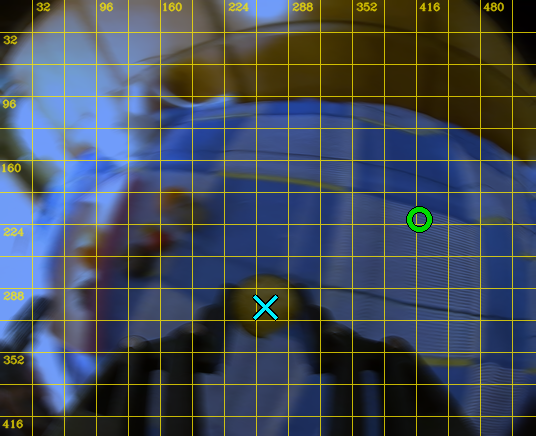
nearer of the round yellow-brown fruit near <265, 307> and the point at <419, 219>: round yellow-brown fruit near <265, 307>
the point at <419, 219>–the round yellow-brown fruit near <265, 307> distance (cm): 18.3
